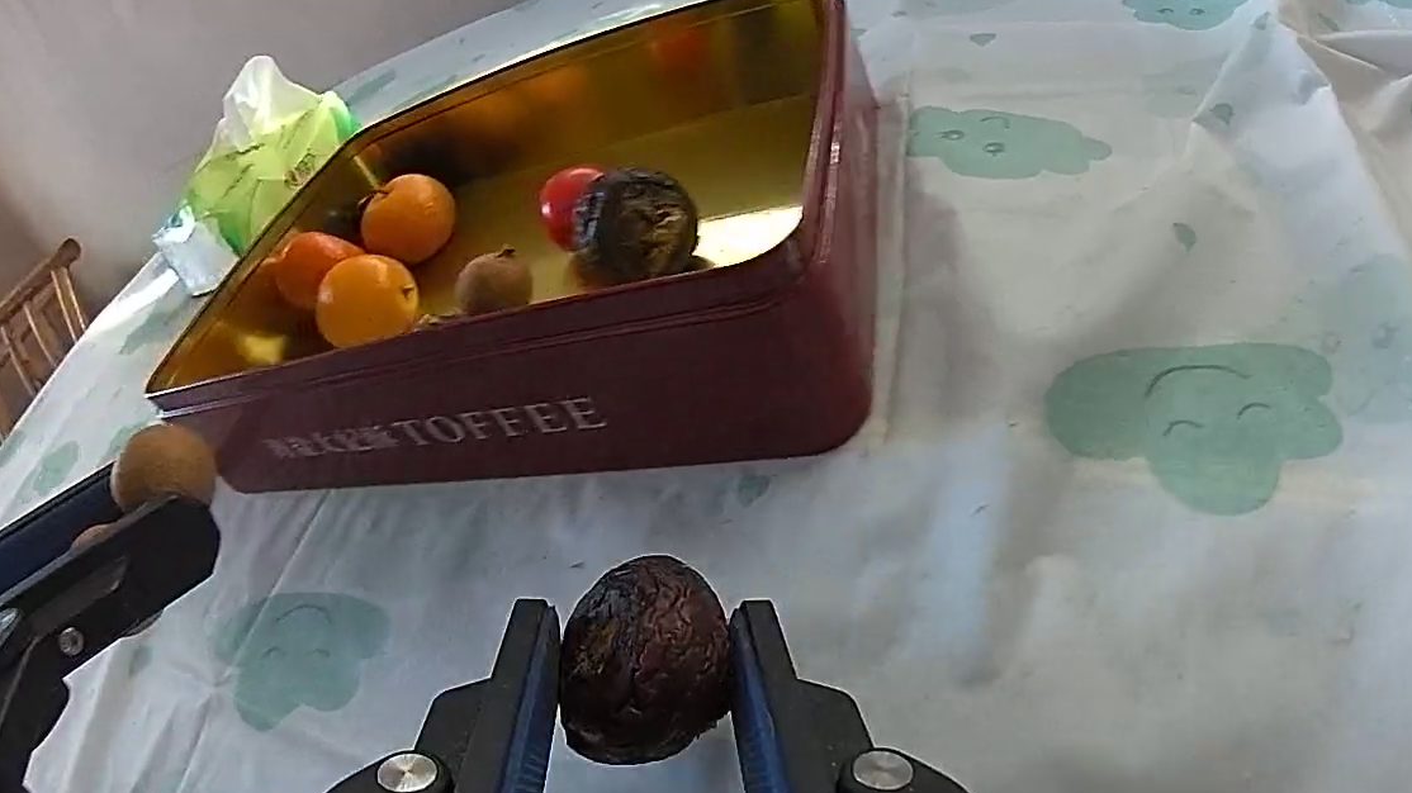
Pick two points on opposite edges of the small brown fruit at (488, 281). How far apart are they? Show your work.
Physical span ≈ 2.5 cm
Edge pixels: (455, 288), (531, 274)
Apparent span = √((531 − 455)² + (288 − 274)²) = 77 px
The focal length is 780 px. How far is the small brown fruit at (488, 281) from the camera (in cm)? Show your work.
Distance from the camera = focal length × physical span / apparent span = 780 × 2.5 / 77 = 25.3 cm
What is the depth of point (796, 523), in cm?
15.6
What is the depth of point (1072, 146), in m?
0.198
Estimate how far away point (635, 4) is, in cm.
47.3
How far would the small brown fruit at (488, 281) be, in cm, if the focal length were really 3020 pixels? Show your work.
Distance from the camera = focal length × physical span / apparent span = 3020 × 2.5 / 77 = 98.1 cm
